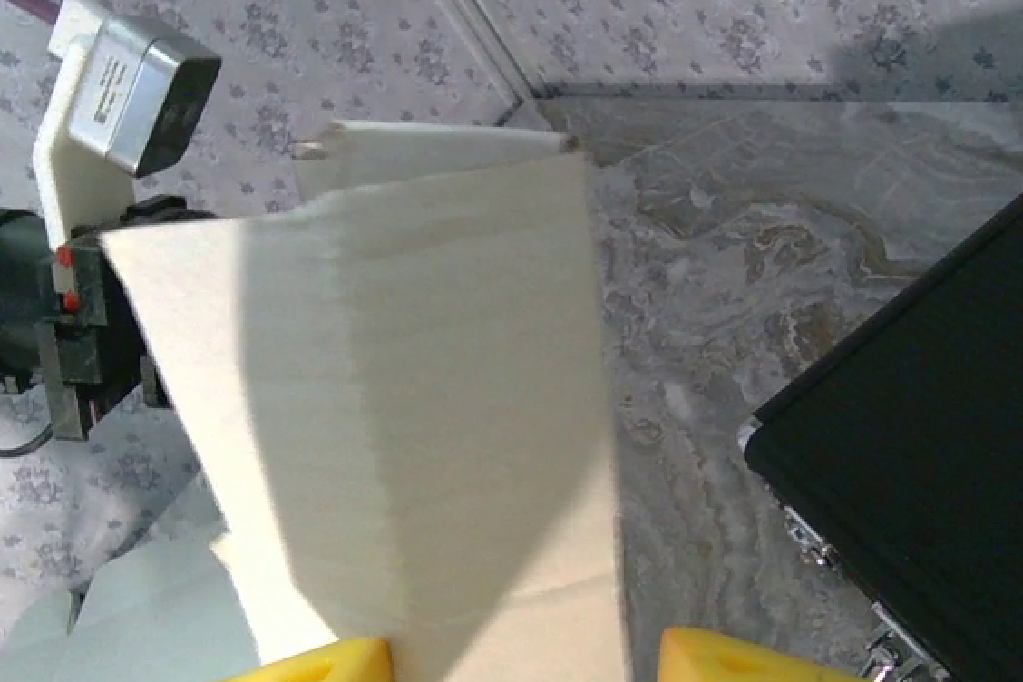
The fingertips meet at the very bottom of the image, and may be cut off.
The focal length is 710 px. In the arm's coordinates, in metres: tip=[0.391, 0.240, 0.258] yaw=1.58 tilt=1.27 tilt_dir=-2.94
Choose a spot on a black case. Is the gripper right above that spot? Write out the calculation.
Black case: at (951, 454)
Going straight down, the gripper lands at: (533, 671)
Gap right in the image ≈ 0.077 m
Gap up in the image ≈ 0.120 m
Image right, in the arm's axes = (cos(yaw), sin(yaw)) = (cos(1.58), sin(1.58)) = (-0.009, 1.000)
Image up, in the arm's axes = (-sin(yaw), cos(yaw)) = (-1.000, -0.009)
Move = gap right × image right + gap up × image up = 0.077 × (-0.009, 1.000) + 0.120 × (-1.000, -0.009) = (-0.121, 0.076) m
New position = tip + move = (0.391, 0.240) + (-0.121, 0.076) = (0.270, 0.316) m
Distance to move = √((-0.121)² + 0.076²) = 0.143 m
Lined up (within 0.02 m)? 0.143 ≥ 0.02, so no
